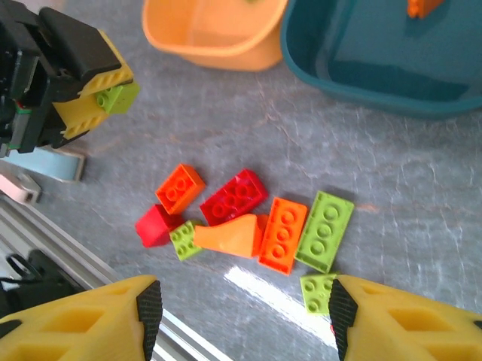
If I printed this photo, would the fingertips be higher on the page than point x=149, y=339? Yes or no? Yes.
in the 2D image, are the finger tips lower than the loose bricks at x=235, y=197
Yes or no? Yes.
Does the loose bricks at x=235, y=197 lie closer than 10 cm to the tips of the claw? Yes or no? No.
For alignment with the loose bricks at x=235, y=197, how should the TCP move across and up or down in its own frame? Left by 0.9 cm, down by 6.8 cm.
